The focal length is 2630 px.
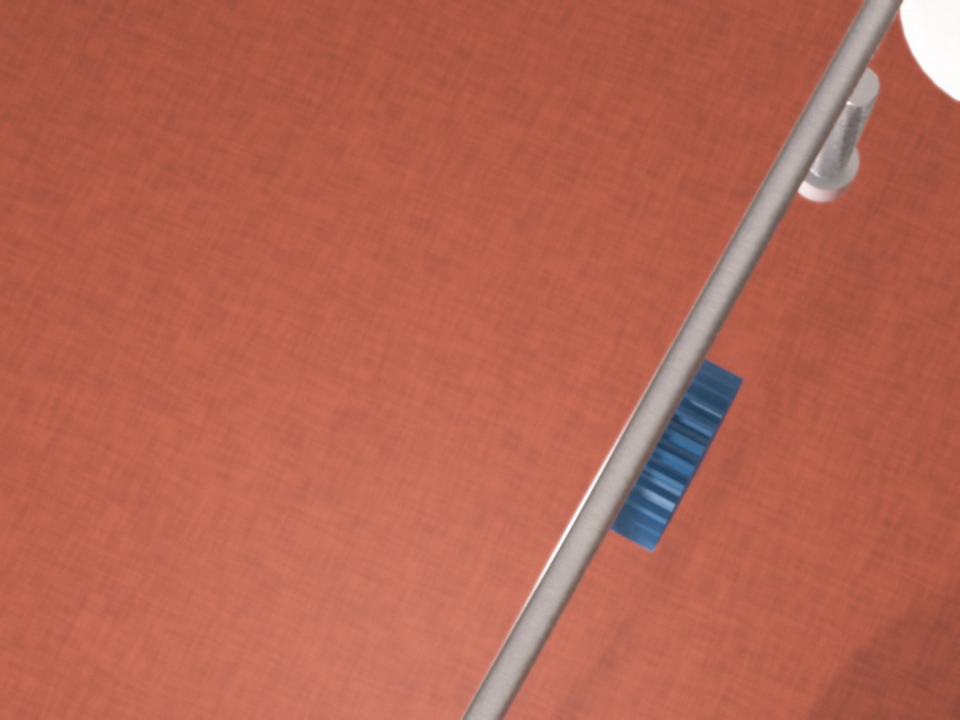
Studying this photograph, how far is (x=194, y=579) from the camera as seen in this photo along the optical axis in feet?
3.421

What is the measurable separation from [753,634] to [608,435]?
9.9 centimetres

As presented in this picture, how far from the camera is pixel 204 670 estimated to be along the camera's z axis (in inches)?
40.68

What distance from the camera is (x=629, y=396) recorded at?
1.064 metres

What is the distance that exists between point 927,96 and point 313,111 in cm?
25.7

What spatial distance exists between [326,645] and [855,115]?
0.413 meters

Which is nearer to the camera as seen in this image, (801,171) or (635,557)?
(801,171)

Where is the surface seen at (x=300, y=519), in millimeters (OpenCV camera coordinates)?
(-72, 64, 1049)

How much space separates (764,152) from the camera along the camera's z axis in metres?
1.092

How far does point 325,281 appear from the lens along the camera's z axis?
3.528 ft

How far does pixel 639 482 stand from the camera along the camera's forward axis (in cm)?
63.8

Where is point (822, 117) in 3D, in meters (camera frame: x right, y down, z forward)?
(0.084, -0.059, 0.642)

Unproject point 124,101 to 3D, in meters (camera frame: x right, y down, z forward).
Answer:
(-0.148, -0.108, 1.095)

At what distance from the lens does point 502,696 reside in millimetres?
604

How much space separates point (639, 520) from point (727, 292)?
0.199ft

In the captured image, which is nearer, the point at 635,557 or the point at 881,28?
the point at 881,28

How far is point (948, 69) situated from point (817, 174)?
0.278 ft

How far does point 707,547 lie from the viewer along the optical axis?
104.9cm

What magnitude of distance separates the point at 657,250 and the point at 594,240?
2.6 cm

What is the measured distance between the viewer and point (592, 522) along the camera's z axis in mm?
615
